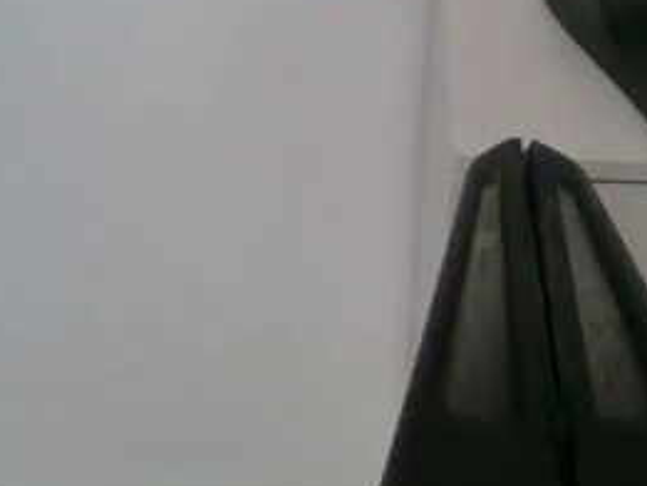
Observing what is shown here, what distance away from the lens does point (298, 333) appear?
0.718 meters

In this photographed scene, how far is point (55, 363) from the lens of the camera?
75.9cm

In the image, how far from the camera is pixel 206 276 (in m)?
0.688

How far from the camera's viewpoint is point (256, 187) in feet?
2.073

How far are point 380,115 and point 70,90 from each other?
8.59 inches

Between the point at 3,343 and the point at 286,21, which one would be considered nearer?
the point at 286,21

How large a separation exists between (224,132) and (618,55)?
338 millimetres

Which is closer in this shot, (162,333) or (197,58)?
(197,58)

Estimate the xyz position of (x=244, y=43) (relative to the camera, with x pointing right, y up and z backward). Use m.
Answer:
(-0.054, 0.139, -0.563)

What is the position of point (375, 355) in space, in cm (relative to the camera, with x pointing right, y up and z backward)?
(4.8, -10.0, -72.7)

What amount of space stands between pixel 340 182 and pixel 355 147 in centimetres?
3.3

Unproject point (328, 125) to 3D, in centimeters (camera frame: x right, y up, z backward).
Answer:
(0.4, 8.8, -59.5)

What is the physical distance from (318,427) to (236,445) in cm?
8.4

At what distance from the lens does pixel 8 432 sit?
32.29 inches

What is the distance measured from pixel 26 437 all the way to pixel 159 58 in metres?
0.434

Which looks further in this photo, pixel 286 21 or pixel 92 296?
pixel 92 296

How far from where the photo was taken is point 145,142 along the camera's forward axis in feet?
2.021

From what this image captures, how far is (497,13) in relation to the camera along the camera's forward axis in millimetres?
391

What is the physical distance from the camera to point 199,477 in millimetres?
851

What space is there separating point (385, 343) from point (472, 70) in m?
0.413

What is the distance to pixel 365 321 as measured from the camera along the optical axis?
0.703 metres
